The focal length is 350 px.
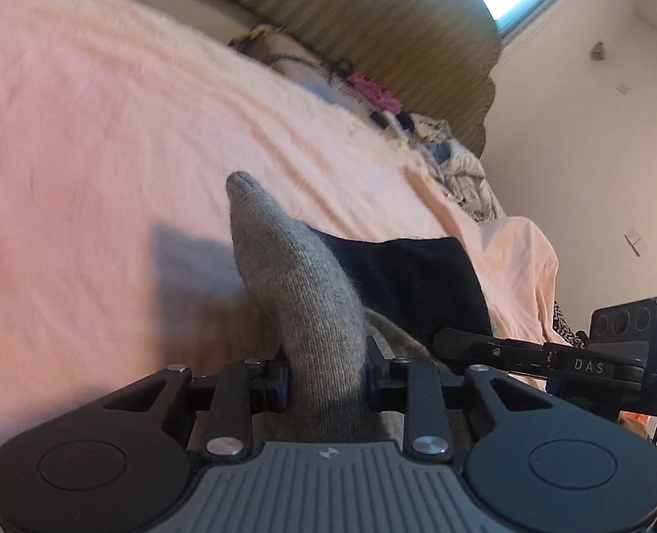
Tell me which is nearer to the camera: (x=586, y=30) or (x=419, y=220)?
(x=419, y=220)

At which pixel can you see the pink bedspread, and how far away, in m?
(98,134), 0.198 m

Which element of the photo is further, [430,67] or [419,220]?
[430,67]

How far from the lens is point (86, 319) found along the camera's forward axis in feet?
0.438

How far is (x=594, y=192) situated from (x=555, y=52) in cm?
93.1

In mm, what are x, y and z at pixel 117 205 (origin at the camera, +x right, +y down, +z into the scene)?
(-127, -36, 182)

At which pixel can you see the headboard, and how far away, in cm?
(370, 18), 118.3 cm

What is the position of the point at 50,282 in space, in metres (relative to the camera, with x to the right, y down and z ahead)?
(-0.132, 0.008, 0.128)

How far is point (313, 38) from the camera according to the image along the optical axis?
1.201 metres

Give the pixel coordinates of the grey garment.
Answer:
(304, 303)

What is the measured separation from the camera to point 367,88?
1350 mm

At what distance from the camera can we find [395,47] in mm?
1337

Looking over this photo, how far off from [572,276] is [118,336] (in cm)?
223.8

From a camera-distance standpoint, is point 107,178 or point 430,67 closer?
point 107,178

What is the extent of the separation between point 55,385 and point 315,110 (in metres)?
0.581

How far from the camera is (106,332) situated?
0.138 meters

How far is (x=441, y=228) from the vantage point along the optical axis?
626 mm

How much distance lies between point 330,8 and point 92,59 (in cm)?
121.9

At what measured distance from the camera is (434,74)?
4.969 feet

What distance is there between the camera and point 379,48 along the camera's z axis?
4.342 ft
